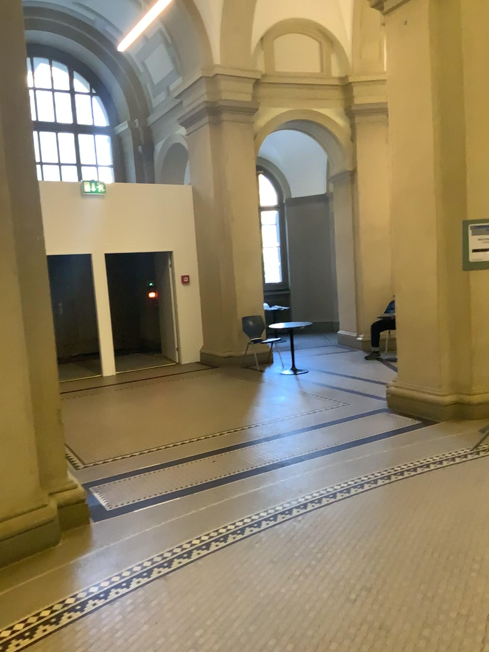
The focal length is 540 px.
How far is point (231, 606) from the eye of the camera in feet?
8.16

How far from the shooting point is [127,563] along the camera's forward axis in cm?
293

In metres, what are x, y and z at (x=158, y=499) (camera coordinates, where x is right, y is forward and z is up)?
(-0.59, 3.70, -1.23)

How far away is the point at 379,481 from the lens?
3.81m

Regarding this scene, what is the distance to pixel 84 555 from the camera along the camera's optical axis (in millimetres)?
3039

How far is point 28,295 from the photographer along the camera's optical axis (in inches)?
126

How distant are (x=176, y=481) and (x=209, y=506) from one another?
21.2 inches

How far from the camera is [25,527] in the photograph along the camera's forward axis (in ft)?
10.2

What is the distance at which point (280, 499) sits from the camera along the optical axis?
11.9 ft

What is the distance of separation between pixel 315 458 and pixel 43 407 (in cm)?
216

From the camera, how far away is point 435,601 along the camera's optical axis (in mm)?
2439

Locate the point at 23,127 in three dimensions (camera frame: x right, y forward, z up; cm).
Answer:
(-135, 331, 117)

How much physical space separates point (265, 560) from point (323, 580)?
0.35 metres

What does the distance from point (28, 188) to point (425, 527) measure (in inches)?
122

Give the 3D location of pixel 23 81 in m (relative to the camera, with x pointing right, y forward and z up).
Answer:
(-1.36, 3.34, 1.46)

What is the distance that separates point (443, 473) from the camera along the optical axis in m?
3.87

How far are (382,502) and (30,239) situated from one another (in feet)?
9.02
